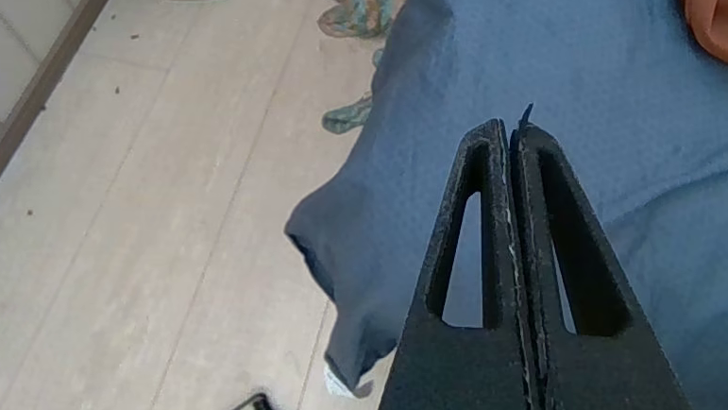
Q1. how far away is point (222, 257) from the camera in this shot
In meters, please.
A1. 0.956

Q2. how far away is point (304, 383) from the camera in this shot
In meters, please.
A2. 0.906

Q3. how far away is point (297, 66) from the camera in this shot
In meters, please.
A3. 1.083

